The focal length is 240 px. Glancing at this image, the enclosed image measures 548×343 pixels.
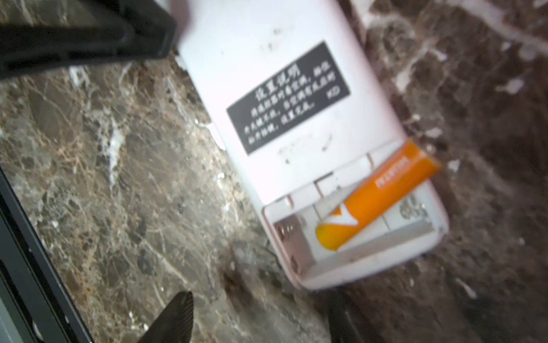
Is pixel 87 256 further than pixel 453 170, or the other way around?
pixel 87 256

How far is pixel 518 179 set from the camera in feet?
0.27

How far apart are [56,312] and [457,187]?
0.22 metres

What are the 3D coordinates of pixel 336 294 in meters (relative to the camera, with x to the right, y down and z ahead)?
(0.021, 0.040, 0.087)

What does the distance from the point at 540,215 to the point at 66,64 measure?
157mm

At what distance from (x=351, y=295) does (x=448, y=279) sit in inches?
1.34

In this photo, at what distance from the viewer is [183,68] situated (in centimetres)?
10.3

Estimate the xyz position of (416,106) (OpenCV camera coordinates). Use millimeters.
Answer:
(49, -21, 86)

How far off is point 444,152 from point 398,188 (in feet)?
0.10

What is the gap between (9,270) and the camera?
14.7 centimetres

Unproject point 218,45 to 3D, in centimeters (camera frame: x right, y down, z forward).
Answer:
(-1.9, -4.0, 8.0)

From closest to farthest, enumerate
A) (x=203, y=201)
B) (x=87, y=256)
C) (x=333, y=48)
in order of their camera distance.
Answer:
(x=333, y=48) < (x=203, y=201) < (x=87, y=256)

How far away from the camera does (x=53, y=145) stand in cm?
12.7

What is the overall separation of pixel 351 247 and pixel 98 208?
0.13 meters

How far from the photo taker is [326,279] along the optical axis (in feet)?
0.27

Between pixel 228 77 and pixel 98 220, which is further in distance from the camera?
pixel 98 220

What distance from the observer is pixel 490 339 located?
8.9 cm

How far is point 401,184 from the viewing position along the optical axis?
0.225 feet

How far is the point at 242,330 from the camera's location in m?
0.11

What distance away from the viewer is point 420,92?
0.09 meters

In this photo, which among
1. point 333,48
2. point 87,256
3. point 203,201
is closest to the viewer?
point 333,48

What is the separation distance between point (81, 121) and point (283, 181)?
0.12m

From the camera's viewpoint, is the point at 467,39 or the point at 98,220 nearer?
the point at 467,39
